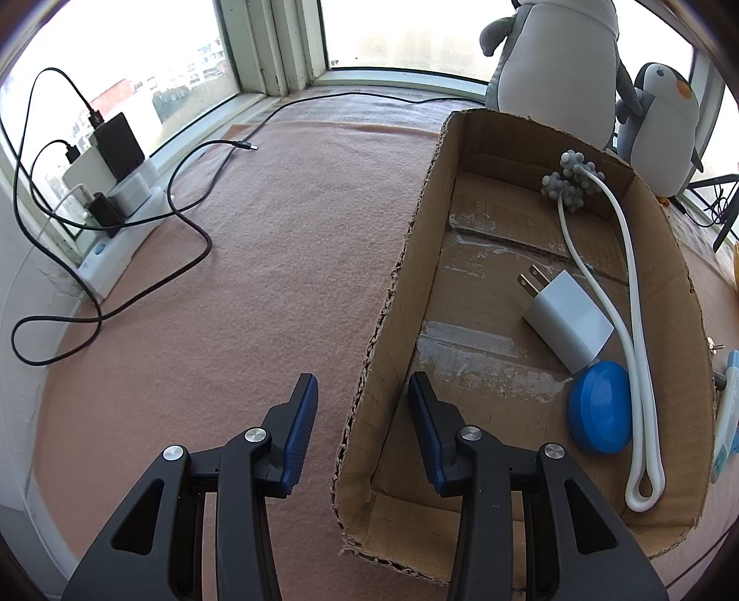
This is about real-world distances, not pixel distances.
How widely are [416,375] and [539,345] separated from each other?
0.077 metres

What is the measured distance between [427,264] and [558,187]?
14.1cm

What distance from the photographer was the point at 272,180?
23.1 cm

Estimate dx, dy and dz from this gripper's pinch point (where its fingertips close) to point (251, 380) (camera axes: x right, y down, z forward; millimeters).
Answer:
(-60, 4, 11)

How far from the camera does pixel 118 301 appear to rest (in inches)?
7.01

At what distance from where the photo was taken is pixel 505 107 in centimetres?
24.2

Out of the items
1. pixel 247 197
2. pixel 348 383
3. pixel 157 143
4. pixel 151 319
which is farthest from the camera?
pixel 157 143

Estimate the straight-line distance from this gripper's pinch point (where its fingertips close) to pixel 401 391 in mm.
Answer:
19

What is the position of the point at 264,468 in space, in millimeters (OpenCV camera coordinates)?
(-28, 46, 69)

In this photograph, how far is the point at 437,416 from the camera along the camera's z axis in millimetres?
90

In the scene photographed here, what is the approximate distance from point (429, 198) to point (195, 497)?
0.148 m

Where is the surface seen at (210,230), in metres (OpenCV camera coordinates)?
(-0.126, -0.064, 0.205)

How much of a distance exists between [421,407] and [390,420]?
0.030 meters

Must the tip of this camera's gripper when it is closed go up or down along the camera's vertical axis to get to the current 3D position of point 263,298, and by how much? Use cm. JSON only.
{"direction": "up", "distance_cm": 4.1}

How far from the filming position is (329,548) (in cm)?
9.7

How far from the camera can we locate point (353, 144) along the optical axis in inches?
9.96

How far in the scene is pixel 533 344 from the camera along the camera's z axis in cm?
13.5

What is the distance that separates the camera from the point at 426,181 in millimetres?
115

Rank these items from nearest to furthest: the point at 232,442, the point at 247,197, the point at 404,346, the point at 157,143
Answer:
the point at 232,442, the point at 404,346, the point at 247,197, the point at 157,143

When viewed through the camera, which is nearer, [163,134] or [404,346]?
[404,346]

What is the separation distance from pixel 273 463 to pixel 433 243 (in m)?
0.126

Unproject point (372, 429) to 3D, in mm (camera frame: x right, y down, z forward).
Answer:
(3, 41, 91)

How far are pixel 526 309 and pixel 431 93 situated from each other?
381 millimetres

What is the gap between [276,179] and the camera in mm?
232

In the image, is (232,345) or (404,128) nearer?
(232,345)

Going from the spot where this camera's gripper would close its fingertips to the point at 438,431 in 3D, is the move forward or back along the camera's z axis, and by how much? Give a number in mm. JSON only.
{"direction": "back", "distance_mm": 48}

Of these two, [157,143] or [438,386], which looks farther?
[157,143]
